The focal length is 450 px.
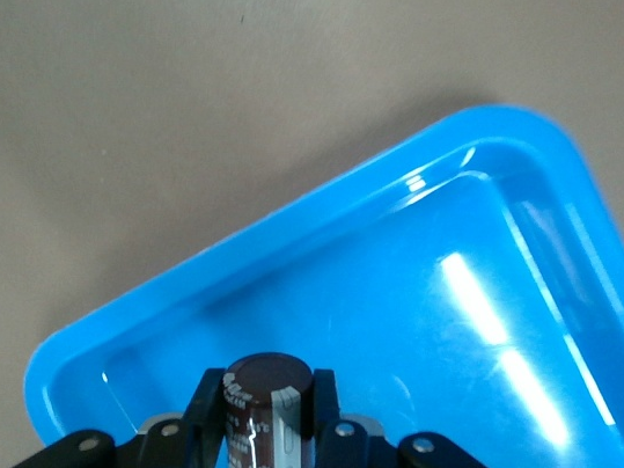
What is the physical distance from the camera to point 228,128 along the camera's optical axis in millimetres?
207

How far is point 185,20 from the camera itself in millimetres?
202

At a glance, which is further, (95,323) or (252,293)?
(252,293)

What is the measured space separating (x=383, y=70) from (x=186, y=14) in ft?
0.303

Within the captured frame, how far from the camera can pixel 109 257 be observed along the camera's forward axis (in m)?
0.221

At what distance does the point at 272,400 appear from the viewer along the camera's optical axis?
5.15 inches

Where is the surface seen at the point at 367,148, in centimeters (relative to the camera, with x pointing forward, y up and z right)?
(20.3, 3.8, 2.5)

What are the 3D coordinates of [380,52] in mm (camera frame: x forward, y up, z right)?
(197, 79, 30)

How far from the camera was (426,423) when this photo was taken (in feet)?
0.704

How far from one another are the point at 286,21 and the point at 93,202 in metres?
0.126

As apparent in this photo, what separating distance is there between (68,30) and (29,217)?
9.3 cm

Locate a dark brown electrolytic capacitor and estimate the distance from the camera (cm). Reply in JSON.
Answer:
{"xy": [268, 423], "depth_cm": 13.0}

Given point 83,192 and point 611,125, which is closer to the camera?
point 611,125

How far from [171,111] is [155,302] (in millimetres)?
89

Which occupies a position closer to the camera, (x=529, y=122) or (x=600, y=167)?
(x=529, y=122)

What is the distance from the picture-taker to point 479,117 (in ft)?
0.544

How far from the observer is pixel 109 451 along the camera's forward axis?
10.7 cm

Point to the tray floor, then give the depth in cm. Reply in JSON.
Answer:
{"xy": [408, 306], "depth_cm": 20.7}

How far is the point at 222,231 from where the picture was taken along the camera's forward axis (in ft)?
0.700
